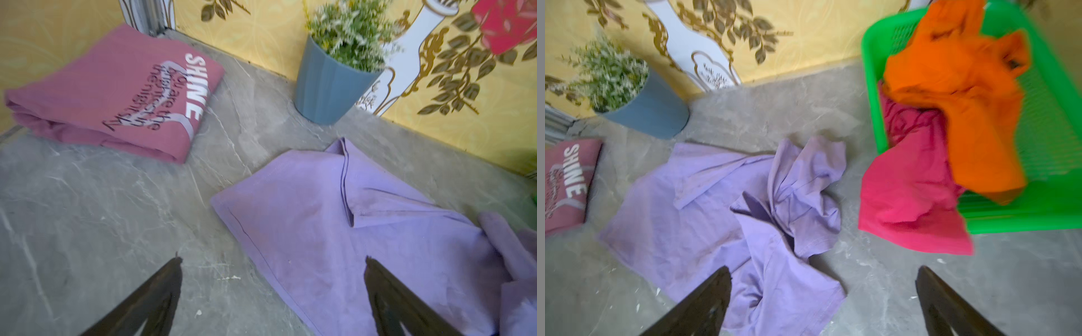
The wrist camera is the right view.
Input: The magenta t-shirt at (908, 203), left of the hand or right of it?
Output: right
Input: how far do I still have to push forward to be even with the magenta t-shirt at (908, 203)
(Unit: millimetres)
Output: approximately 132 millimetres
